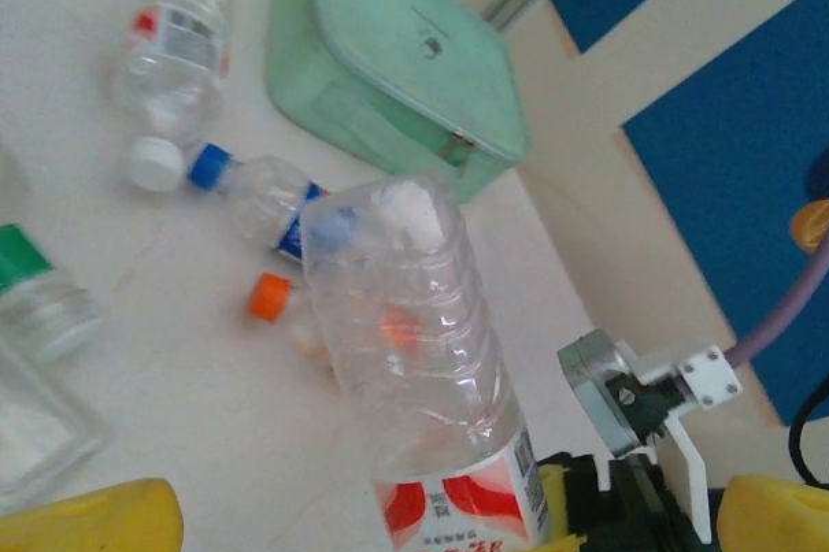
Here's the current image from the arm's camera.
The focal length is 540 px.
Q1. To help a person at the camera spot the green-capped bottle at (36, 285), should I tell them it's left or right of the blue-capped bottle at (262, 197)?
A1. left

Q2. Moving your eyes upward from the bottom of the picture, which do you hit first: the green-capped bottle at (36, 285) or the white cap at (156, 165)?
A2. the green-capped bottle

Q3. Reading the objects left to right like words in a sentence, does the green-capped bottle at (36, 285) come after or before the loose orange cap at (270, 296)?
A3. before

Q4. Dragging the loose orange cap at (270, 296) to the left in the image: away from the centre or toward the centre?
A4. away from the centre

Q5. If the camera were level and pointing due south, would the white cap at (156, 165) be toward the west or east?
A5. east

